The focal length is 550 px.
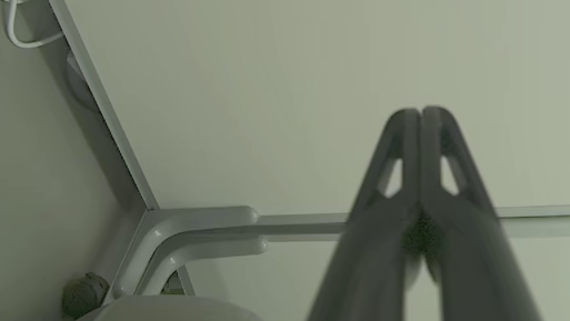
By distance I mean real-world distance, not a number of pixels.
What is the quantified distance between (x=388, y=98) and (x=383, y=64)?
0.181ft

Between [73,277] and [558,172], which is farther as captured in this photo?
[73,277]

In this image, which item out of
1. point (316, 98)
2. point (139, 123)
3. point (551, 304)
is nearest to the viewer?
point (316, 98)

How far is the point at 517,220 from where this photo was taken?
2.849 feet

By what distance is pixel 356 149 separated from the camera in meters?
0.85

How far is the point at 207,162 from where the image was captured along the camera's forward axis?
92.5cm

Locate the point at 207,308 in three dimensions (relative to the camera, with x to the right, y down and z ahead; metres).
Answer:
(-0.092, 0.188, 0.782)

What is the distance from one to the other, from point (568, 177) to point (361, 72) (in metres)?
0.38

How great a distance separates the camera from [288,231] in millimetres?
1008

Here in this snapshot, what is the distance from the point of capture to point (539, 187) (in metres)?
0.83

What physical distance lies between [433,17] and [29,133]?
571 millimetres

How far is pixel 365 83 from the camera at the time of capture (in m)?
0.76

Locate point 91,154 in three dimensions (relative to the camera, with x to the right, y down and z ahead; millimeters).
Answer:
(-299, -14, 985)

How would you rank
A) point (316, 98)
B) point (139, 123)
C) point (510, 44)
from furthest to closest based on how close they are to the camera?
point (139, 123), point (316, 98), point (510, 44)

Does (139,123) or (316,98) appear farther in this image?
(139,123)

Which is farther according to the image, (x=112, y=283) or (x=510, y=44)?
(x=112, y=283)

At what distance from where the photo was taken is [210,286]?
115.6cm

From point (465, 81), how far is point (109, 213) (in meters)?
0.64

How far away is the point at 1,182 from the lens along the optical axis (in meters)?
0.80

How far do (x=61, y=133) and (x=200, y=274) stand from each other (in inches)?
15.06

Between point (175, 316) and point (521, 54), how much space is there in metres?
0.56

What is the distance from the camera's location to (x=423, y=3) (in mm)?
661

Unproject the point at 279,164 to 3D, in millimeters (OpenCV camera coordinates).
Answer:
(-5, 6, 901)
